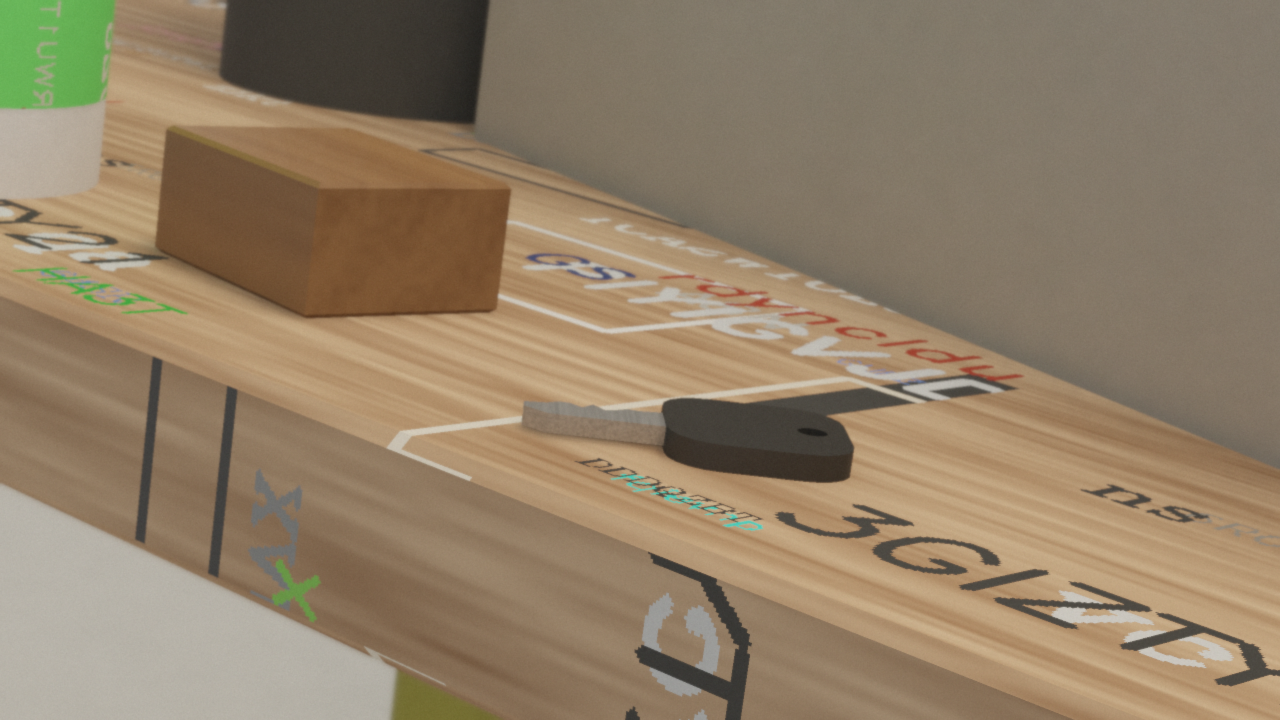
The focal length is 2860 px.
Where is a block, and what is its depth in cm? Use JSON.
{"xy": [332, 221], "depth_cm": 41.0}
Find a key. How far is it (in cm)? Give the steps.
Position in the image: (715, 435)
Opposite edges: (522, 413), (853, 451)
Size in pixels = sqrt((853 - 522)**2 + (451 - 413)**2) = 333 px
Physical size ~ 4.2 cm
Distance = focal length * physical size / size in pixels = 2860 * 4.2 / 333 = 36.1 cm
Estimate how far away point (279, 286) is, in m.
0.416
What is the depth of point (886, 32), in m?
0.477
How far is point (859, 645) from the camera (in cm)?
30.7
